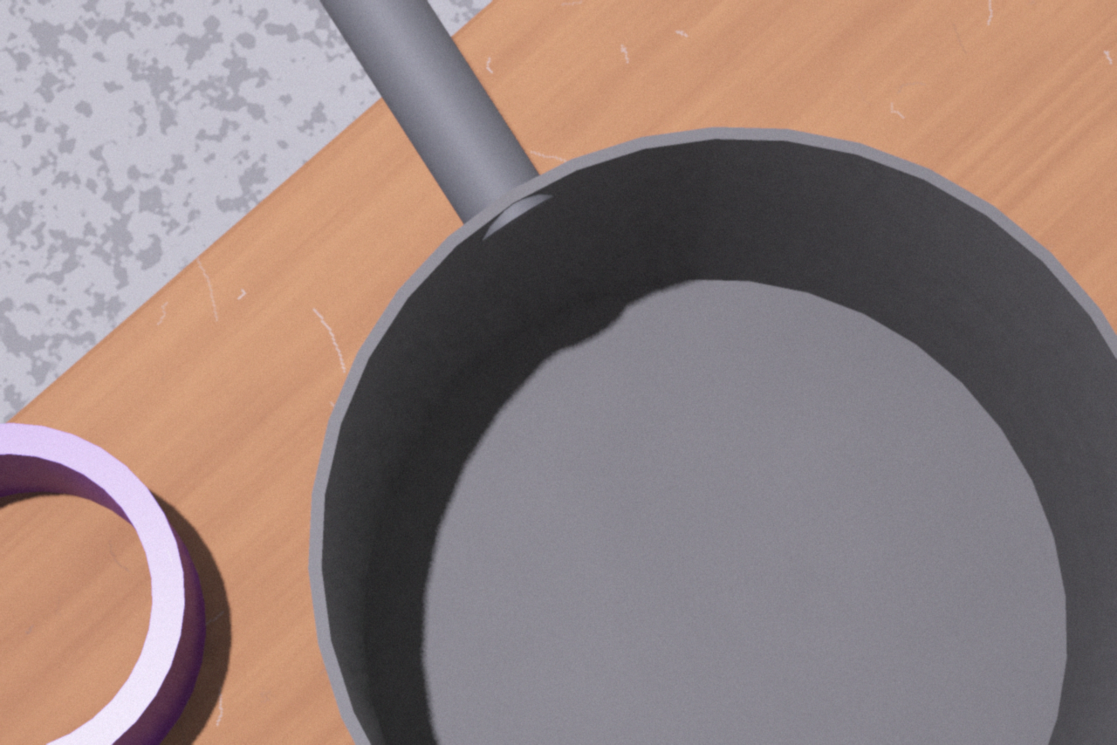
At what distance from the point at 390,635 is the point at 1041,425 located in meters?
0.18

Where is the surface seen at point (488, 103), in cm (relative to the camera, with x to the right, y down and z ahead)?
(-1.7, -6.4, 65.5)

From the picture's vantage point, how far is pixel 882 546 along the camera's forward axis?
0.74m

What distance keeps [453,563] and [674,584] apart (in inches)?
2.34

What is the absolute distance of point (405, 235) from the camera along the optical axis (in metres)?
0.77

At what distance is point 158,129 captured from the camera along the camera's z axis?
150.9 cm

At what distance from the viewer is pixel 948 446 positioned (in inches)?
29.46

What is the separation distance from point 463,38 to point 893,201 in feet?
0.53

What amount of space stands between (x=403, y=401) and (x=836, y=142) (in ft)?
0.43

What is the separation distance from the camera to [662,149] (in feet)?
2.15

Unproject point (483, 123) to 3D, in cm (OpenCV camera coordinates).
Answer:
(-1.8, -5.9, 65.1)

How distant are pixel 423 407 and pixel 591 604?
0.07m

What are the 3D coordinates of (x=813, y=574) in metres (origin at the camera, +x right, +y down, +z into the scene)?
(0.068, 0.054, 0.739)

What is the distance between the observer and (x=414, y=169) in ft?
2.53

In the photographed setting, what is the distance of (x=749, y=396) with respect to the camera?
0.75 metres

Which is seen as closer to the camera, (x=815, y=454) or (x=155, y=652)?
(x=155, y=652)

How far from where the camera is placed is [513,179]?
65.0 centimetres

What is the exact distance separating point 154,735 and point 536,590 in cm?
10.8

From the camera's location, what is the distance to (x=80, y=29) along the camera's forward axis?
1.52 meters
